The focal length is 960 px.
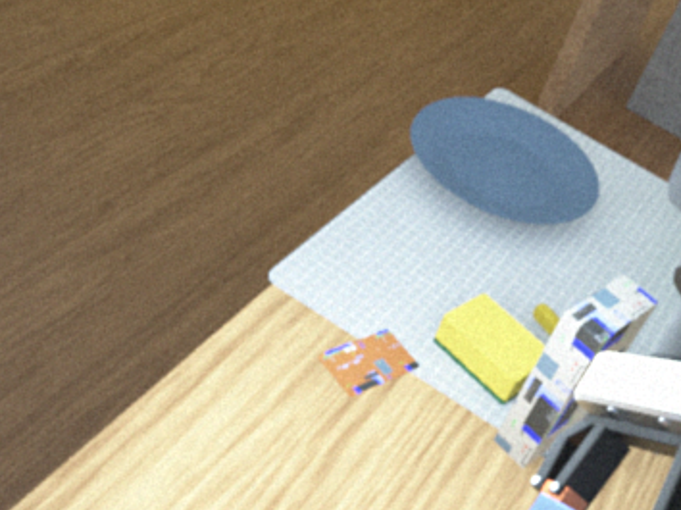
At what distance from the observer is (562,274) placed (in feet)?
3.48

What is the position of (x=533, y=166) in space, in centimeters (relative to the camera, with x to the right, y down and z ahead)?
(24.5, -11.2, 120.1)

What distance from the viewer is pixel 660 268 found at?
1114mm

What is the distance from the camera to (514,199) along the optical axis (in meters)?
1.14

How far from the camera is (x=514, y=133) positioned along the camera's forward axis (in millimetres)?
1239

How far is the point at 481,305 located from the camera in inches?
36.76

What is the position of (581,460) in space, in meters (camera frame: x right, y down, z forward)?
(0.116, 0.098, 0.443)

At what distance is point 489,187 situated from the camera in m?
1.14

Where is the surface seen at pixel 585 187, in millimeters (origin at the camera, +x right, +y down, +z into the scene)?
(304, -84, 1170)

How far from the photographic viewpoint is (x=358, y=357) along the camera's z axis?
899 millimetres

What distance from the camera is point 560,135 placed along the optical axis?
1238mm

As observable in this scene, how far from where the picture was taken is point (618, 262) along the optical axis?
1.10 m

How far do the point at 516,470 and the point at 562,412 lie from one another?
7.8cm
